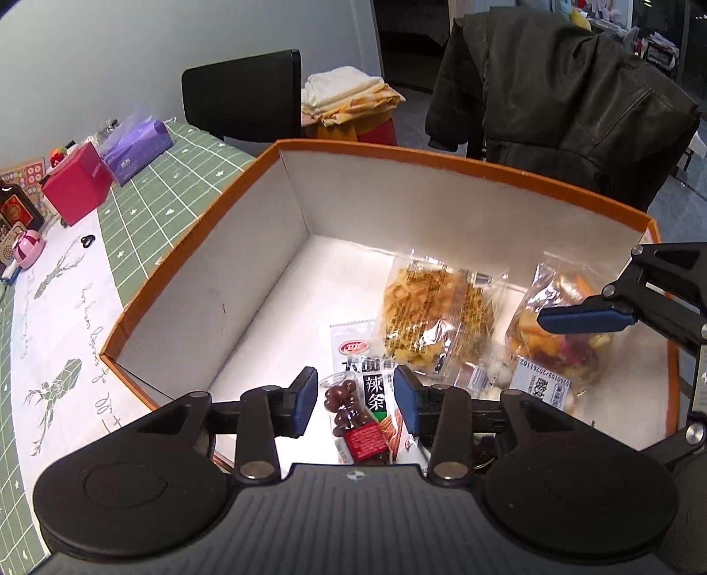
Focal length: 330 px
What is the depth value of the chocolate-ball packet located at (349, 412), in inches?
7.8 in
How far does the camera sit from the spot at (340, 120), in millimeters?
796 mm
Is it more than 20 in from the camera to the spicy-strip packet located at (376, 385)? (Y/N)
N
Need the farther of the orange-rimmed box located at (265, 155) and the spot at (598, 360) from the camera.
The orange-rimmed box located at (265, 155)
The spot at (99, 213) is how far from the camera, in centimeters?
49.3 cm
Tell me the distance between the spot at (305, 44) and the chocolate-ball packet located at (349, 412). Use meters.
1.205 m
